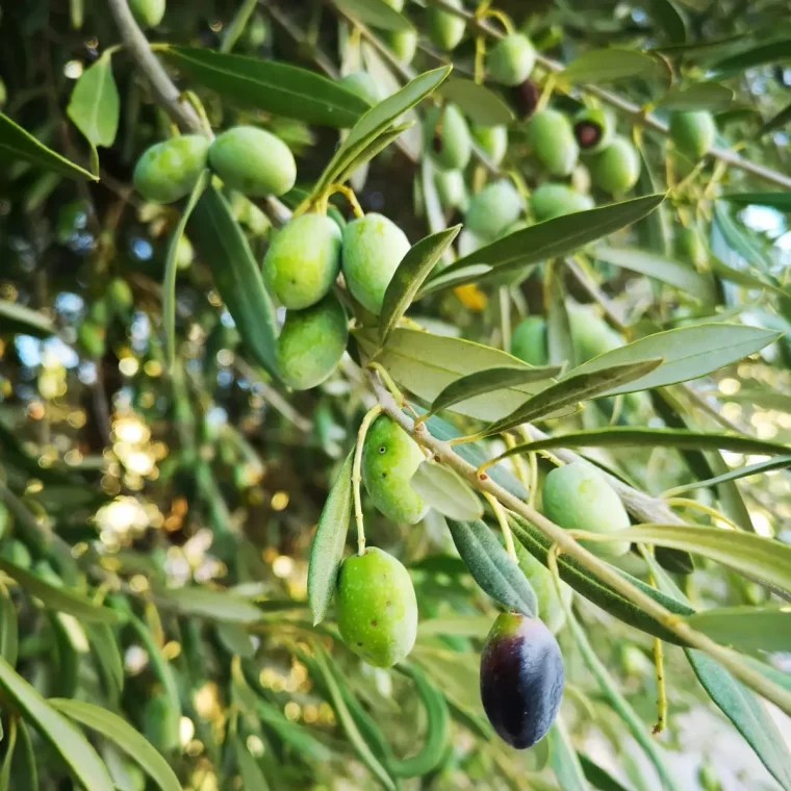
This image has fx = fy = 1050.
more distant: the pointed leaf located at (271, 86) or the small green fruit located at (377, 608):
the pointed leaf
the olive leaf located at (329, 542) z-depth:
7.3 in
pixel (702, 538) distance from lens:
6.8 in
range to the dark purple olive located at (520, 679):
7.0 in
